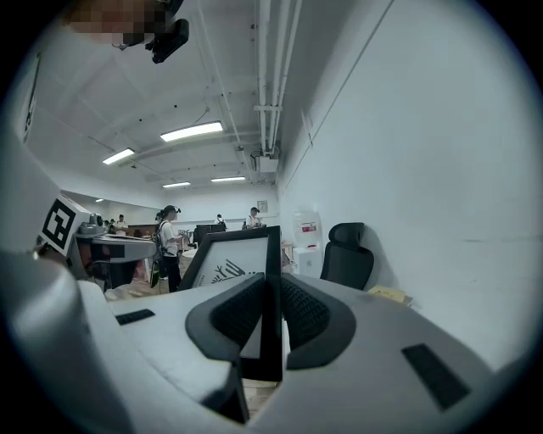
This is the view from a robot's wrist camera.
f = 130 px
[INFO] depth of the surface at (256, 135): 3.06 m
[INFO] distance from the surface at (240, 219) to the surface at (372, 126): 5.37 m
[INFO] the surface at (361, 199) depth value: 0.74 m
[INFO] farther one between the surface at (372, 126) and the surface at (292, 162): The surface at (292, 162)
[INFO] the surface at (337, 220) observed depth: 1.08 m
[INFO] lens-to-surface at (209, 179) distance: 5.09 m
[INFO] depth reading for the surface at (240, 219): 5.49 m
